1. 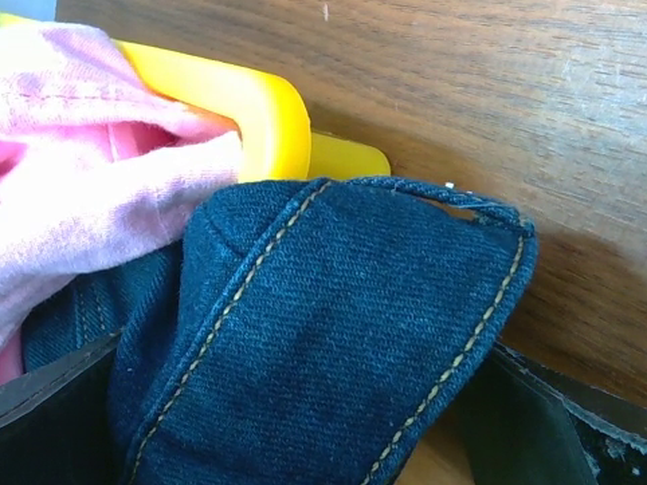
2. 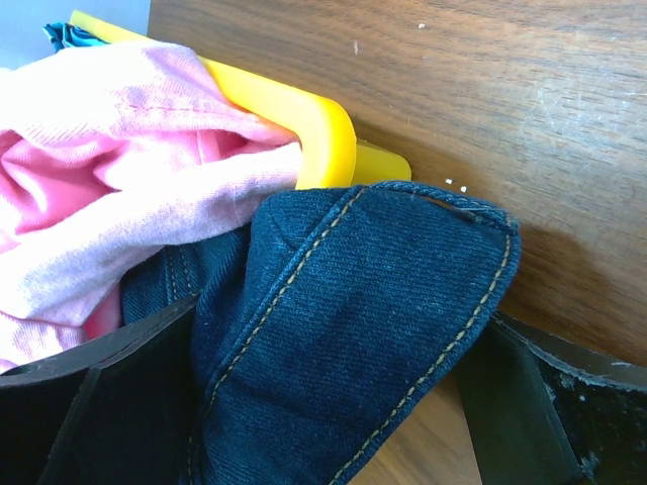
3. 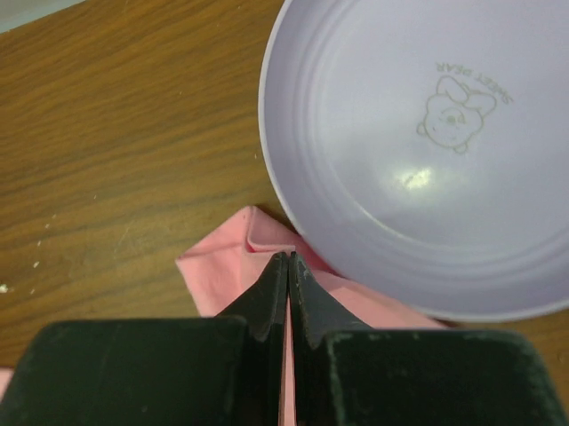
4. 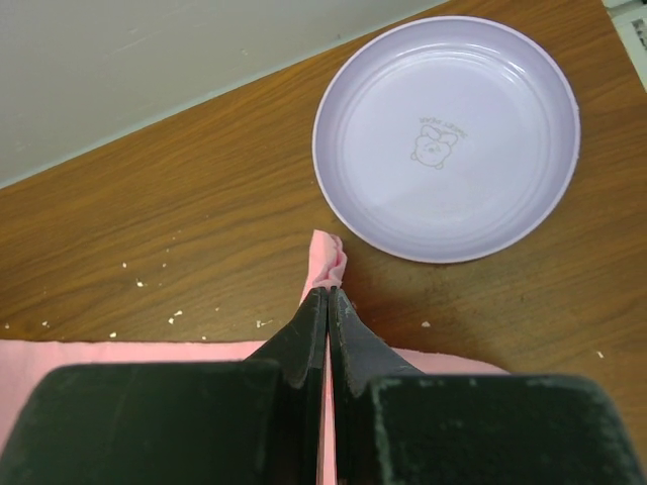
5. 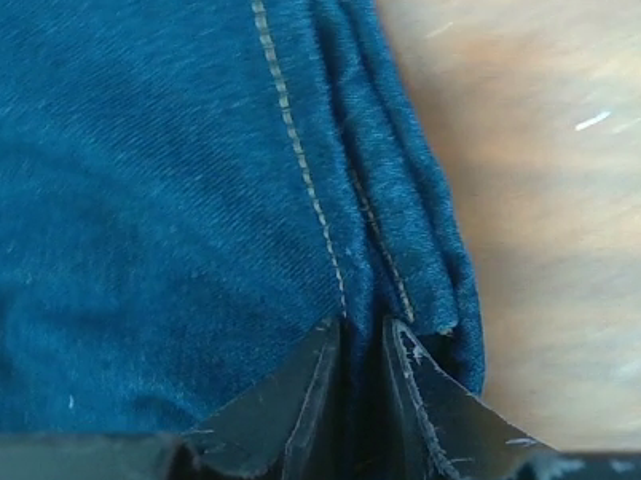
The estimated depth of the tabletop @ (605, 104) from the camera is 5.4 inches.
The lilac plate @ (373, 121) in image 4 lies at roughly 13.4 inches from the camera.
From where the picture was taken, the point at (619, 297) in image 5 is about 5.6 inches away.
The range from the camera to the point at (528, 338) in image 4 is 11.7 inches.
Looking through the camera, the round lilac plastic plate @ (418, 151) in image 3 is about 7.2 inches away.
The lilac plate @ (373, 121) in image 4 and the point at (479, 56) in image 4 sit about 3.9 inches from each other.
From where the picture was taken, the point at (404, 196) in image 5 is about 5.2 inches away.
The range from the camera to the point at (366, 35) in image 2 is 7.0 inches.
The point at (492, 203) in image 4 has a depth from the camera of 12.3 inches.
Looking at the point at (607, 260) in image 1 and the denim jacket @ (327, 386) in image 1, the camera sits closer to the denim jacket @ (327, 386) in image 1.
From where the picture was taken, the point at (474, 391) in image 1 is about 5.1 inches away.
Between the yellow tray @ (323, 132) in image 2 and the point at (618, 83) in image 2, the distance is 3.3 inches.
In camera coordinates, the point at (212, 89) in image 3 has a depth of 7.8 inches.
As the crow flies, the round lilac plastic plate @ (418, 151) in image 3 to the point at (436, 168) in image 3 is 0.5 inches.
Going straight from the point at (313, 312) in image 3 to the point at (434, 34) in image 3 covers 6.4 inches.
